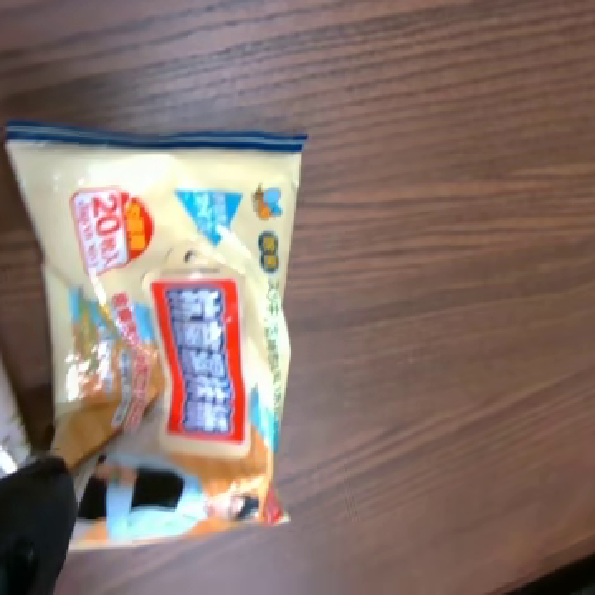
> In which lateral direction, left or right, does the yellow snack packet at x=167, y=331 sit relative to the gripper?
left
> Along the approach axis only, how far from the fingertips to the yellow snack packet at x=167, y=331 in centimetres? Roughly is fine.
16
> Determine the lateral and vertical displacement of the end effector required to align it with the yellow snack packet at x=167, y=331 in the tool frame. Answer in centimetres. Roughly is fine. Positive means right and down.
-9, 6
